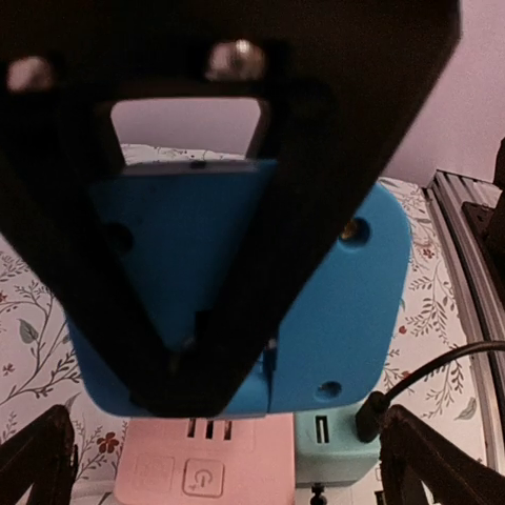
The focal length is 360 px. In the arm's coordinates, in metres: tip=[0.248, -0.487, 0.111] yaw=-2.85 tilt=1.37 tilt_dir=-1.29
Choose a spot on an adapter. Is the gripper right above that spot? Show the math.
Adapter: pixel (177, 462)
Spot straight below the gripper: (227, 432)
Offset right in the picture ≈ -0.016 m
Offset up in the picture ≈ -0.002 m
Picture right, in the arm's axes = (cos(yaw), sin(yaw)) = (cos(-2.85), sin(-2.85)) = (-0.958, -0.287)
Picture up, in the arm's axes = (-sin(yaw), cos(yaw)) = (0.287, -0.958)
Move = offset right · picture right + offset up · picture up = -0.016 · (-0.958, -0.287) + (-0.002) · (0.287, -0.958) = (0.015, 0.007) m
New position = tip + move = (0.248, -0.487) + (0.015, 0.007) = (0.263, -0.480) m
Length of the move = √(0.015² + 0.007²) = 0.017 m
Lined up (within 0.02 m)? 0.017 < 0.02, so yes
